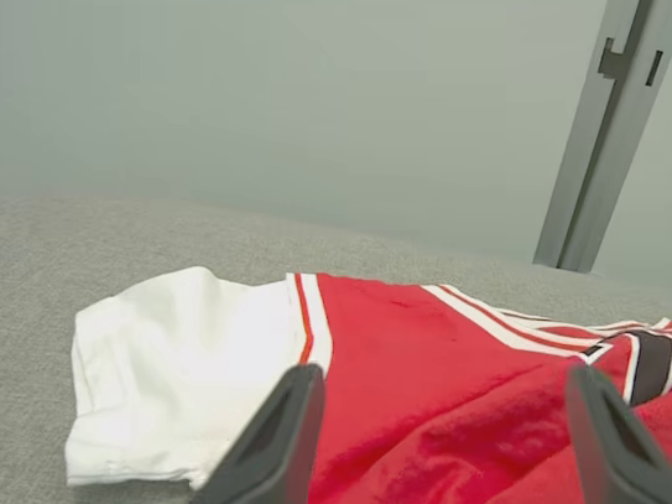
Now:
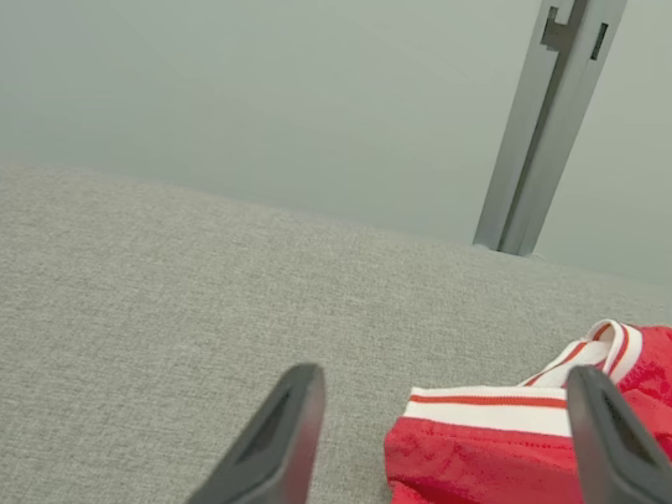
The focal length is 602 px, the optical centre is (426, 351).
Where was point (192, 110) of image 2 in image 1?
[270, 146]
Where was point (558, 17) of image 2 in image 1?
[614, 47]
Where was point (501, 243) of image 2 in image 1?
[561, 261]
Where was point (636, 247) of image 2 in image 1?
out of view
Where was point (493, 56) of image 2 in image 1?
[552, 85]
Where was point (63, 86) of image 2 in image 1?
[155, 127]
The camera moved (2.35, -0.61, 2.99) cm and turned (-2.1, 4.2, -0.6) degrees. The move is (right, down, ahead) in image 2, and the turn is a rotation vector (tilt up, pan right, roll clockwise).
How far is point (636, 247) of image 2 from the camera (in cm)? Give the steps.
Same point in image 1: out of view, so can't triangulate
Depth ≈ 74.4 cm
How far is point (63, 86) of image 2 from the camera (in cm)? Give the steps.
Same point in image 1: (155, 127)
Lens distortion: too large to triangulate
Depth ≈ 60.9 cm
